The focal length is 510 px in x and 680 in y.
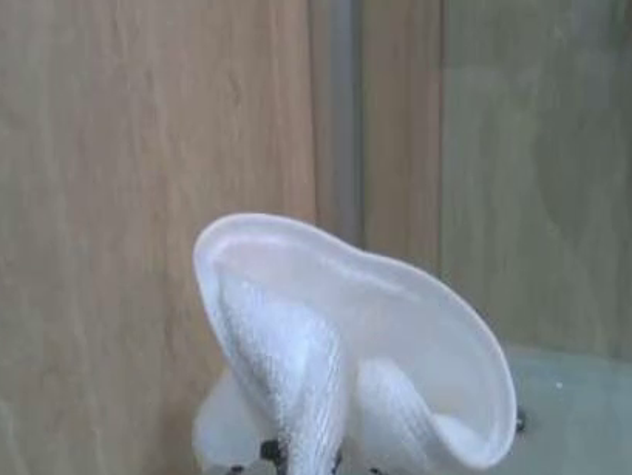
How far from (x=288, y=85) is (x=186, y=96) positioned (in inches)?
5.79

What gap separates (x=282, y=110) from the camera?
439mm

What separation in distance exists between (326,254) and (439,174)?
297 millimetres

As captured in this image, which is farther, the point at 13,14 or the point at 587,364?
the point at 587,364

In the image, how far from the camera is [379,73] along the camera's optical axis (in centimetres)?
50.5

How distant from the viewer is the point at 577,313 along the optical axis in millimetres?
497

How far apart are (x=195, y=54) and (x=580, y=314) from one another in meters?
0.396

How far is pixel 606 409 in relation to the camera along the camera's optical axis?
0.504 metres

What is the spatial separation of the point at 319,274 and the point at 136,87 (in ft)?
0.427

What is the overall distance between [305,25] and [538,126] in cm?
21.7

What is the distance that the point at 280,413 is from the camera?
6.60 inches

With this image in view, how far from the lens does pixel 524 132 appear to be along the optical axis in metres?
0.471

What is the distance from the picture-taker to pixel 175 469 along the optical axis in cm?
31.5

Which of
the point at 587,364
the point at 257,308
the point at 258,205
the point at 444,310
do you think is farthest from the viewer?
the point at 587,364

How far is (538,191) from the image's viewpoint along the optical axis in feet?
1.566

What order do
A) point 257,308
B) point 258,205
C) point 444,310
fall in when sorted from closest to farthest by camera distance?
1. point 257,308
2. point 444,310
3. point 258,205

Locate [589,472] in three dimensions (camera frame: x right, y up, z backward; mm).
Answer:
(274, -178, -516)

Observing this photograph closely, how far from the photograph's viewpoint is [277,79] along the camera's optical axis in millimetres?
427

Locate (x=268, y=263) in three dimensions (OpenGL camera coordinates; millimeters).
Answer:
(-21, -9, -227)

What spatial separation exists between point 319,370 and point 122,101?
164 millimetres

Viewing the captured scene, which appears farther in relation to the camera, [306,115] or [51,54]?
[306,115]

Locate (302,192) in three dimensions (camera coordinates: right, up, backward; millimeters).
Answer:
(-12, 31, -483)

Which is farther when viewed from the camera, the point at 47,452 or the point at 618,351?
the point at 618,351
